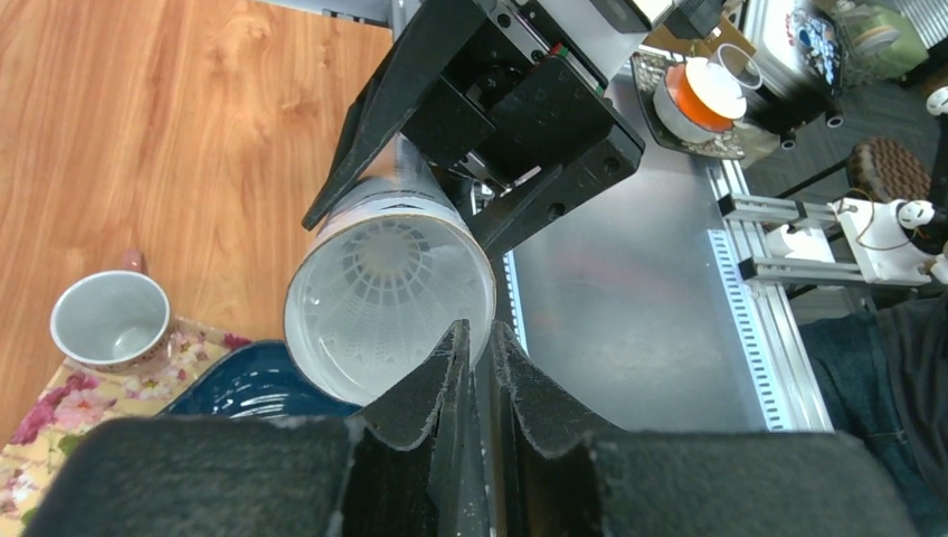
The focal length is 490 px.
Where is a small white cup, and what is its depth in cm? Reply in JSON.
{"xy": [110, 319], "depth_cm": 37.2}
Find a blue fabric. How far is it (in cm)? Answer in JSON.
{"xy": [841, 340], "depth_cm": 88.3}
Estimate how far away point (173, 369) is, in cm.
40.9
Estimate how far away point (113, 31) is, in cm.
50.7
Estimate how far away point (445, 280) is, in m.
0.162
